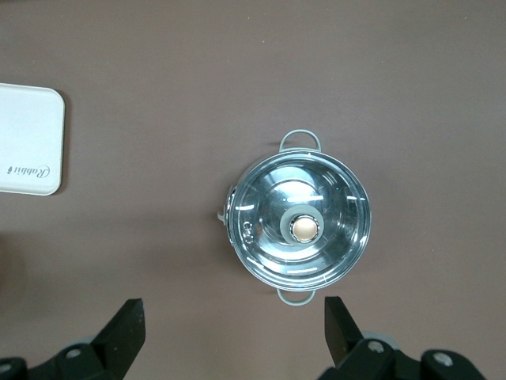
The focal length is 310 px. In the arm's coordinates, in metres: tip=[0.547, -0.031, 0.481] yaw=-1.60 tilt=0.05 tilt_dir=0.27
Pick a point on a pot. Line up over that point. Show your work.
Pot: at (300, 224)
Where the gripper would land: (250, 208)
Error right in the picture ~ 0.076 m
Error up in the picture ~ -0.012 m
Picture right, in the arm's axes = (cos(yaw), sin(yaw)) = (cos(-1.60), sin(-1.60)) = (-0.029, -1.000)
Picture up, in the arm's axes = (-sin(yaw), cos(yaw)) = (1.000, -0.029)
Move = error right * picture right + error up * picture up = 0.076 * (-0.029, -1.000) + (-0.012) * (1.000, -0.029) = (-0.014, -0.076) m
Goal = tip + move = (0.547, -0.031) + (-0.014, -0.076) = (0.533, -0.107) m
Distance to move = sqrt((-0.014)**2 + (-0.076)**2) = 0.077 m
Lined up already (within 0.02 m)? 0.077 >= 0.02, so no
